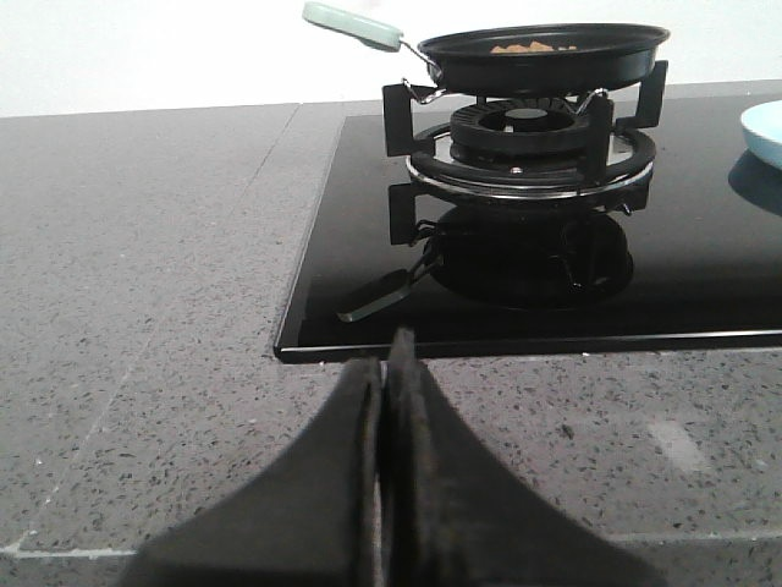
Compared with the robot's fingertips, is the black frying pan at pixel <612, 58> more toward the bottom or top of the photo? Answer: Top.
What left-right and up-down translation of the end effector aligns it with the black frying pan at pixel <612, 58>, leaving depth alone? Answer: Right 0.128 metres / up 0.063 metres.
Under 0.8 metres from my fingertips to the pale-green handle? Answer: Yes.
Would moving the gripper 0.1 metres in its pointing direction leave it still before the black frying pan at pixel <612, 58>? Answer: Yes.
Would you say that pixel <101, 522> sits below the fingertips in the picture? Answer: Yes.
